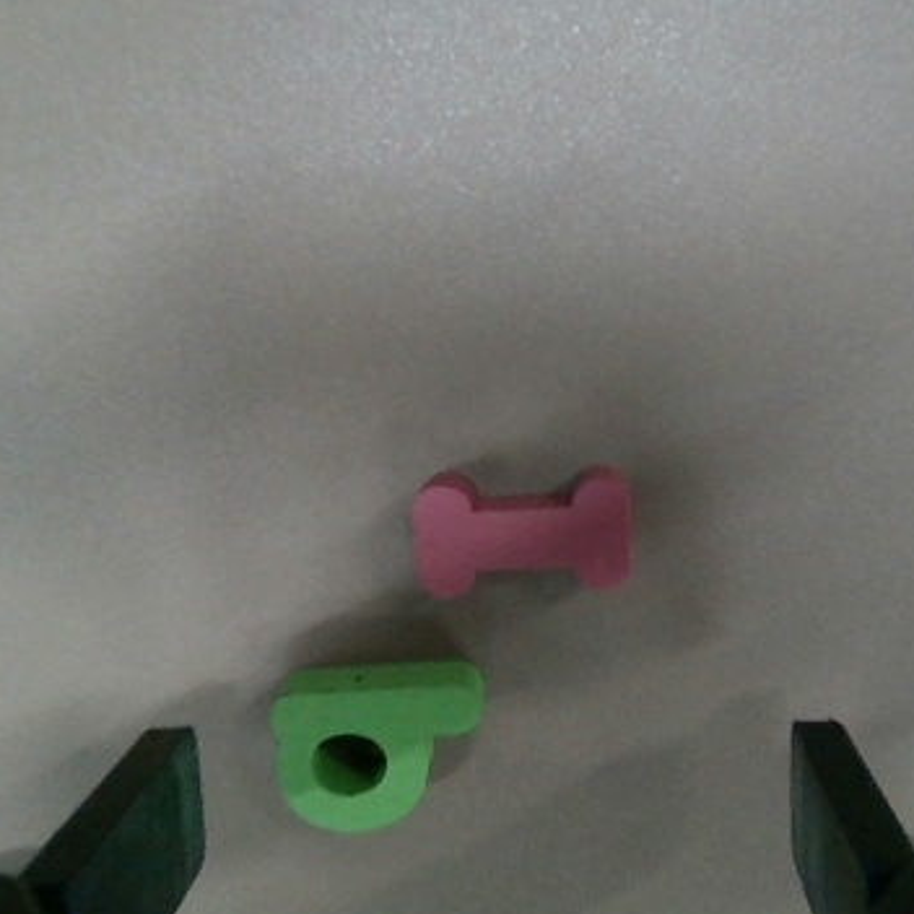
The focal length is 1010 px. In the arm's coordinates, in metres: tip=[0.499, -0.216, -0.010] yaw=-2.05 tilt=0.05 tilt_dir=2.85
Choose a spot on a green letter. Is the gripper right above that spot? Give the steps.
Green letter: at (372, 738)
Where the gripper would land: (497, 741)
Offset right in the picture ≈ -0.018 m
Offset up in the picture ≈ 0.005 m
Picture right, in the arm's axes = (cos(yaw), sin(yaw)) = (cos(-2.05), sin(-2.05)) = (-0.461, -0.887)
Picture up, in the arm's axes = (-sin(yaw), cos(yaw)) = (0.887, -0.461)
Move = offset right × picture right + offset up × picture up = -0.018 × (-0.461, -0.887) + 0.005 × (0.887, -0.461) = (0.013, 0.014) m
New position = tip + move = (0.499, -0.216) + (0.013, 0.014) = (0.512, -0.202) m
Length of the move = √(0.013² + 0.014²) = 0.019 m
Lined up (within 0.02 m)? 0.019 < 0.02, so yes
